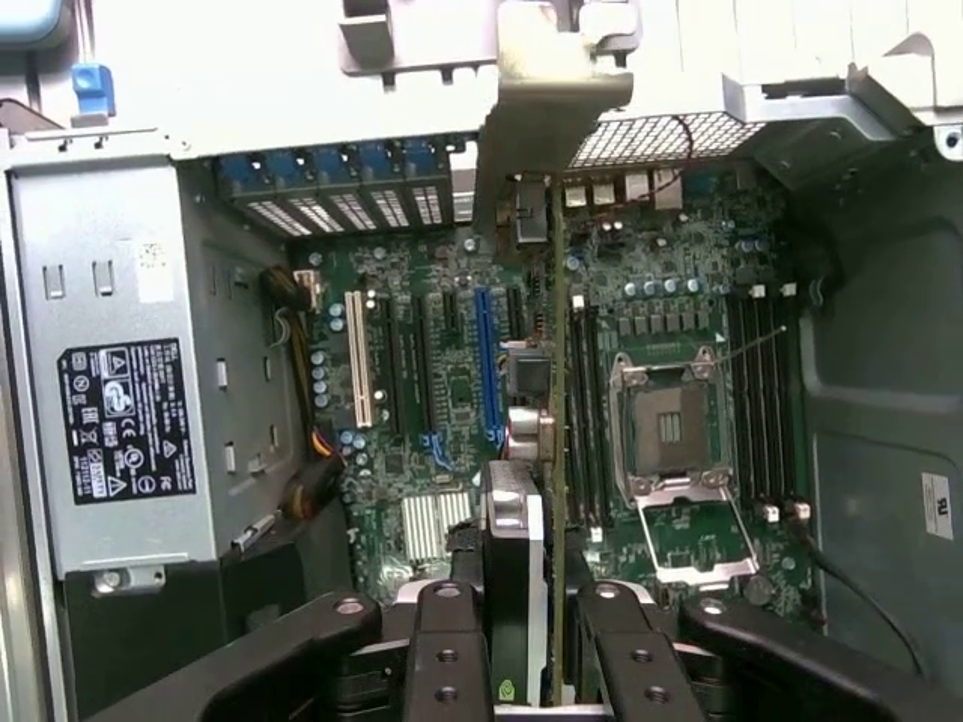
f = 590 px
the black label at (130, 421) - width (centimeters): 5.0
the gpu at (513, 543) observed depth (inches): 4.8
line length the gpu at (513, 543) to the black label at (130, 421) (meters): 0.191
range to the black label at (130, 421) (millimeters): 239
